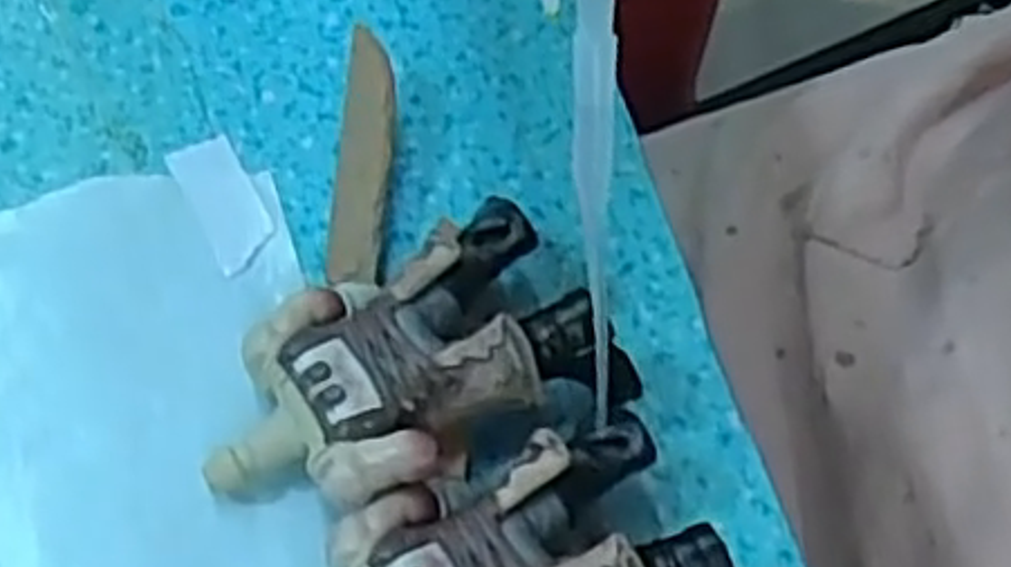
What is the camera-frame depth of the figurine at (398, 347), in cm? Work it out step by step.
Edge pixels: (204, 467), (588, 293)
Actual size across the view ≈ 6.2 cm
Size in the image = √((588 - 204)² + (467 - 293)²) = 422 px
Focal length ≈ 1340 px
Distance = focal length × actual size / size in the image = 1340 × 6.2 / 422 = 19.7 cm
